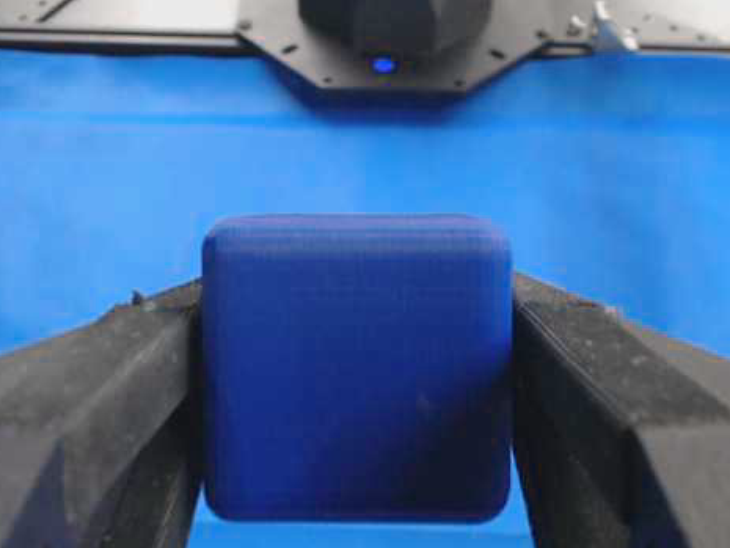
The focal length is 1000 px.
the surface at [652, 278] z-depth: 517 millimetres
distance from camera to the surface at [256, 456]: 138 millimetres
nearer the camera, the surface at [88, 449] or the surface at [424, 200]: The surface at [88, 449]
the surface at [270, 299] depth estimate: 136 millimetres
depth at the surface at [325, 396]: 137 millimetres
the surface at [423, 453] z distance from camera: 137 millimetres
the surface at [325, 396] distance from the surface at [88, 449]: 41 millimetres
